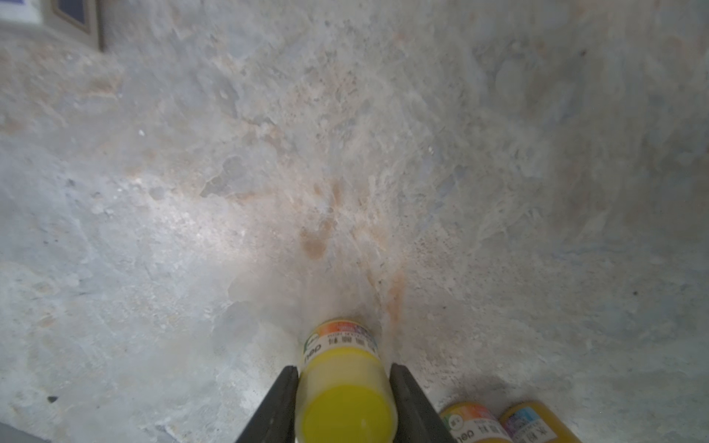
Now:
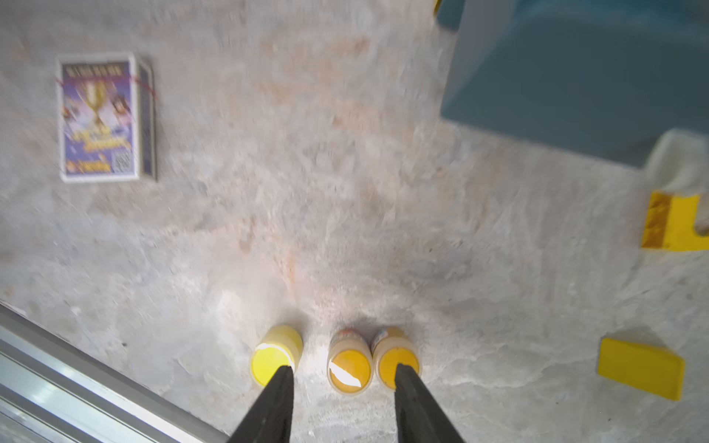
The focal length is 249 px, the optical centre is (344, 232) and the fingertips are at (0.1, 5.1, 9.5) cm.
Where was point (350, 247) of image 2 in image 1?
[511, 272]
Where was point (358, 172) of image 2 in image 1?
[570, 124]
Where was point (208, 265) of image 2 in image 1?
[231, 271]
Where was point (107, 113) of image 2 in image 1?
out of view
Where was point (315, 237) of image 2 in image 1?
[454, 244]
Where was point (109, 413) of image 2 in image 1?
out of view
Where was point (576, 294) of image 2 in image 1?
out of view
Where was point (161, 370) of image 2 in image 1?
[132, 441]
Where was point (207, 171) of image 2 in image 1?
[240, 50]
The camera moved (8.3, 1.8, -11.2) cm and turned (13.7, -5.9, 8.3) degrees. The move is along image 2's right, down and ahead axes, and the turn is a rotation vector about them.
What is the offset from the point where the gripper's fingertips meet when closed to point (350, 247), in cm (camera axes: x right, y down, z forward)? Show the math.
Same point in image 1: (511, 272)
Lens distortion: small
Corrected for the turn = (511, 272) rotated by (-13.7, 5.9, -8.3) degrees = (573, 312)
Disparity in x = 573 - 350 = 223 px
Pixels from centre = 573 - 344 = 229 px
Depth = (focal length × move right - pixels from centre × move ahead) / disparity = (249 × 8.3 - 229 × (-11.2)) / 223 = (2066.7 - (-2564.8)) / 223 = 4631.5 / 223 = 20.8 cm
Right of the camera = (x - centre x) × depth / focal length = (350 - 344) × 20.8 / 249 = 0.5 cm
Down from the camera = (y - centre y) × depth / focal length = (247 - 232) × 20.8 / 249 = 1.3 cm
Offset = (right, down, depth) - fingertips = (0.5, 1.3, 20.8) - (0.1, 5.1, 9.5) = (0.4, -3.8, 11.3) cm
Would the fingertips close on that exact spot? no
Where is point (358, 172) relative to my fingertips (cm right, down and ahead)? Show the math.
Same point in image 1: (570, 124)
Lens distortion: small
Corrected for the turn = (570, 124) rotated by (-13.7, 5.9, -8.3) degrees = (583, 150)
Disparity in x = 583 - 358 = 225 px
Pixels from centre = 583 - 344 = 239 px
Depth = (focal length × move right - pixels from centre × move ahead) / disparity = (249 × 8.3 - 239 × (-11.2)) / 225 = (2066.7 - (-2676.8)) / 225 = 4743.5 / 225 = 21.1 cm
Right of the camera ≈ 1.2 cm
Down from the camera ≈ -4.8 cm
Offset = (right, down, depth) - fingertips = (1.2, -4.8, 21.1) - (0.1, 5.1, 9.5) = (1.1, -9.9, 11.6) cm
Would the fingertips close on that exact spot? no
